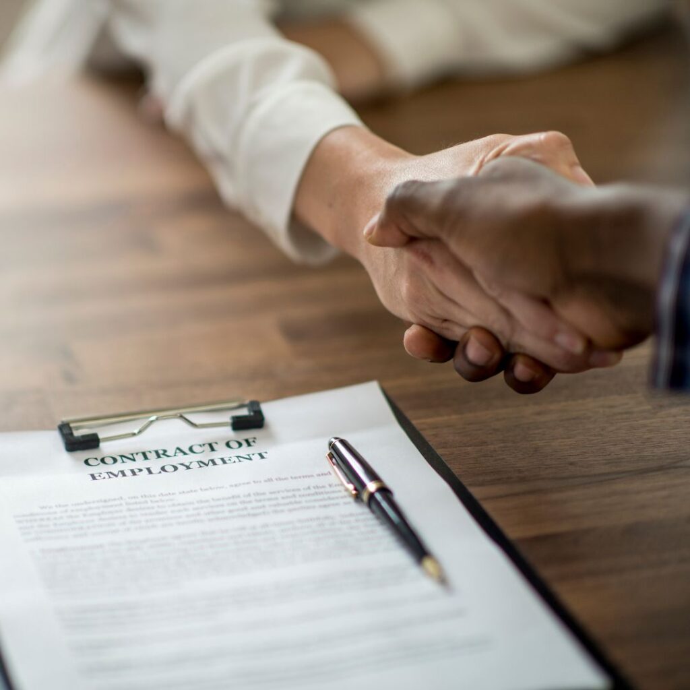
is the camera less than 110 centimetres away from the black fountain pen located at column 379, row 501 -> yes
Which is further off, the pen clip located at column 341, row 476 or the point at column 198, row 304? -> the point at column 198, row 304
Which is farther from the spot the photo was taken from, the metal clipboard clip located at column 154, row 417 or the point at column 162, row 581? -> the metal clipboard clip located at column 154, row 417
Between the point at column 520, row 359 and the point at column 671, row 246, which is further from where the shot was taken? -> the point at column 520, row 359
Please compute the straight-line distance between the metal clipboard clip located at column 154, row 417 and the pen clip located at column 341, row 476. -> 13.7 centimetres
